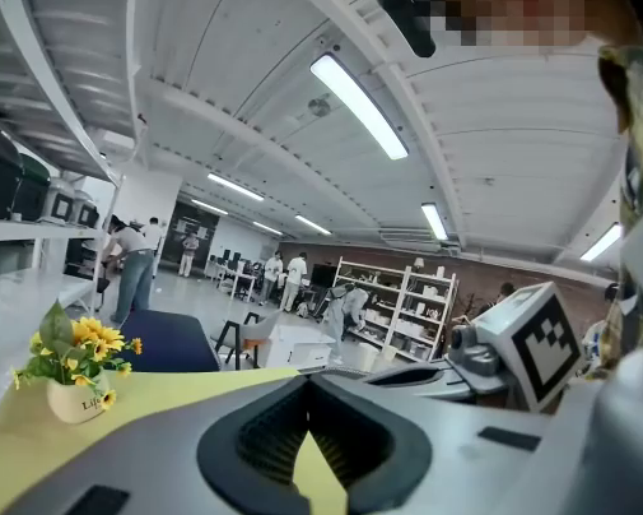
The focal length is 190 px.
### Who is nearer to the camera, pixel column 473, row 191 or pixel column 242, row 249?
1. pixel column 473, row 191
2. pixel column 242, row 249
1

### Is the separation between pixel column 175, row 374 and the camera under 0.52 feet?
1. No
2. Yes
1

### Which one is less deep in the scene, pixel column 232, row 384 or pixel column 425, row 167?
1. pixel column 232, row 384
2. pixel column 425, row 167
1

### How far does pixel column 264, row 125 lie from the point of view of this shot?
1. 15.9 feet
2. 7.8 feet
2

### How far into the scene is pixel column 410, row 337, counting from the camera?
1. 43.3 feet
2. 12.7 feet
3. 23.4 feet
2

